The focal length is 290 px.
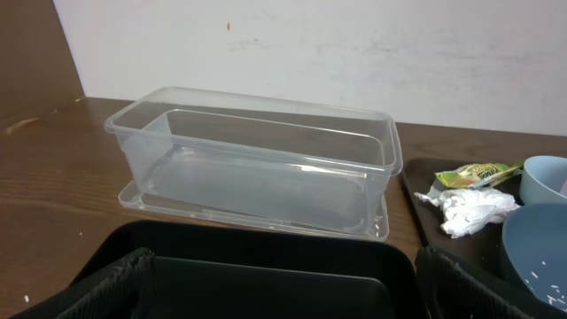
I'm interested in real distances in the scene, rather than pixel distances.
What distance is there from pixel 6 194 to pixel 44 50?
0.35 m

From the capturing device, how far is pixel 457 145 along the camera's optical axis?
51.8 centimetres

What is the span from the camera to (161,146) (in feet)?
0.99

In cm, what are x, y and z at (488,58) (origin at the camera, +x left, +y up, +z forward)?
(-37.6, 18.9, 52.7)

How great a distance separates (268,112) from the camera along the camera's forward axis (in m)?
0.39

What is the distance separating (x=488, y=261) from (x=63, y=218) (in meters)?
0.47

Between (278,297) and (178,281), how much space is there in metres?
0.09

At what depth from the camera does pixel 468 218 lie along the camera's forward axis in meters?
0.32

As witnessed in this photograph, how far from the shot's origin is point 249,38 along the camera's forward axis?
0.56 metres

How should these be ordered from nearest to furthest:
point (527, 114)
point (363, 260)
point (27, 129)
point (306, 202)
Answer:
point (363, 260) < point (306, 202) < point (27, 129) < point (527, 114)

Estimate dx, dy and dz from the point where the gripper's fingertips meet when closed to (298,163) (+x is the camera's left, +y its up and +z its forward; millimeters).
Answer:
(-13, 31, 183)

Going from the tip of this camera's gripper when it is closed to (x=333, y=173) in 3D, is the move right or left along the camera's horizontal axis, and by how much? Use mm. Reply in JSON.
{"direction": "right", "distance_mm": 47}

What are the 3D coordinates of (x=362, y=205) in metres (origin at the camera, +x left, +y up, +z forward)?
(-0.083, -0.048, 0.308)

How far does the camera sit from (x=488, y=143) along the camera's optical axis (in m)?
0.52

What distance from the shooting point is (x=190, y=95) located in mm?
406

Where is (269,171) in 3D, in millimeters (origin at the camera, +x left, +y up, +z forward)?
(16, -11, 294)

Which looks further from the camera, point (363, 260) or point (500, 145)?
point (500, 145)

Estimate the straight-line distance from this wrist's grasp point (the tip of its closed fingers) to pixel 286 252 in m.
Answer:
0.18

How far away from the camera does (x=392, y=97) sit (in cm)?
58.3

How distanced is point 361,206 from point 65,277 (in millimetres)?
299

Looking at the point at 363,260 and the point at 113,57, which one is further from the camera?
the point at 113,57

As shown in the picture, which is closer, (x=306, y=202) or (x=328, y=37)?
(x=306, y=202)

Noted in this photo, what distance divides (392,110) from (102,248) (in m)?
0.55

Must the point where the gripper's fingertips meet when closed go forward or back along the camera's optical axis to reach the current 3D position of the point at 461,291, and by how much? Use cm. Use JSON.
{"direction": "back", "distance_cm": 2.6}

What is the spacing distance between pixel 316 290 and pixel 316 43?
1.460ft

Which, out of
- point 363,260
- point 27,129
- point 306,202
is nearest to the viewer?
point 363,260

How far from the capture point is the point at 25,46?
534 millimetres
